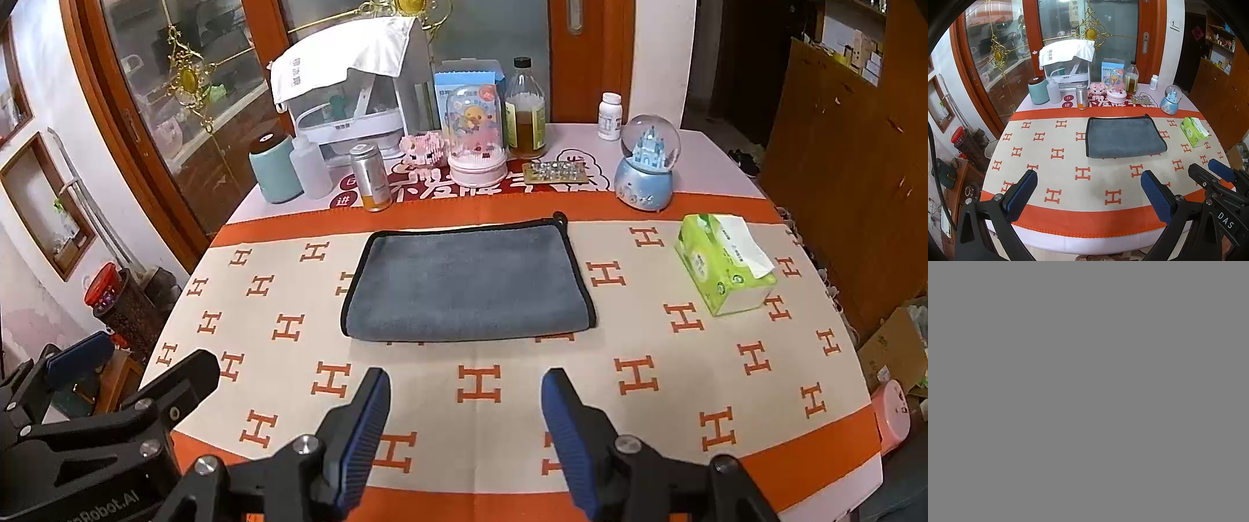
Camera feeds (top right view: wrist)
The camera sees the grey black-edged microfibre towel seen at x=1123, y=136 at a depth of 443 mm.
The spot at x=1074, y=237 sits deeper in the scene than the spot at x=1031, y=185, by 144 mm.
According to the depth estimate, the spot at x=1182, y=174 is 332 mm from the camera.
